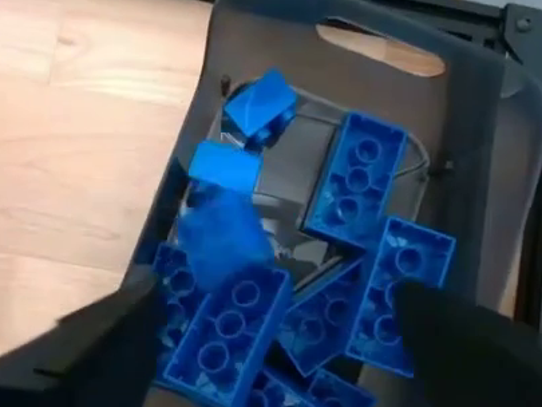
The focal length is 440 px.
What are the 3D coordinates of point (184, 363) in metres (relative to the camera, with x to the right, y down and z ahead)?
(-0.035, 0.065, 0.171)

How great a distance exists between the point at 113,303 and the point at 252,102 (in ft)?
0.454

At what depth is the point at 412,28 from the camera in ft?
0.593

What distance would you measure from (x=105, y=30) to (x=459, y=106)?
0.636 ft

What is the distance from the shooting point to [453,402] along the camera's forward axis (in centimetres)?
8.3

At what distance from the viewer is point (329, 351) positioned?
0.196 meters

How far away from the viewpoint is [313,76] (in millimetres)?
227

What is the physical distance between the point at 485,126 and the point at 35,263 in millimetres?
241

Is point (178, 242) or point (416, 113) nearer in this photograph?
point (178, 242)

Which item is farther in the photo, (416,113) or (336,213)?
(416,113)

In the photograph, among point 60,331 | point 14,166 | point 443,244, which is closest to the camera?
point 60,331

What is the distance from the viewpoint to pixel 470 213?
21.9cm

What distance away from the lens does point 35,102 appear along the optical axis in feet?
0.745

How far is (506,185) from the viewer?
209 millimetres

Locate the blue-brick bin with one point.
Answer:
[510,131]

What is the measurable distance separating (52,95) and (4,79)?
2.8 centimetres

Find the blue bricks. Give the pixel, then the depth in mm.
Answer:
[256,334], 177 mm

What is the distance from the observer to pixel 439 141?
24.1 cm

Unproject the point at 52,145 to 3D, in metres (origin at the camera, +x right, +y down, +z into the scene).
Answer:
(-0.118, -0.031, 0.226)
